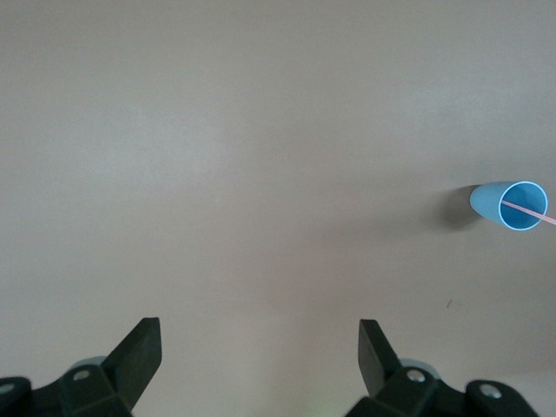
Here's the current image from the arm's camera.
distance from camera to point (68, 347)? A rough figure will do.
67 cm
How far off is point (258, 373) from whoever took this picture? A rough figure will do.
68 cm
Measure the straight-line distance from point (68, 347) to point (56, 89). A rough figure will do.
50 cm
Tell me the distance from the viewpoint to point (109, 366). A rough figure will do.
12 cm
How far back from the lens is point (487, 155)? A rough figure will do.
62 cm
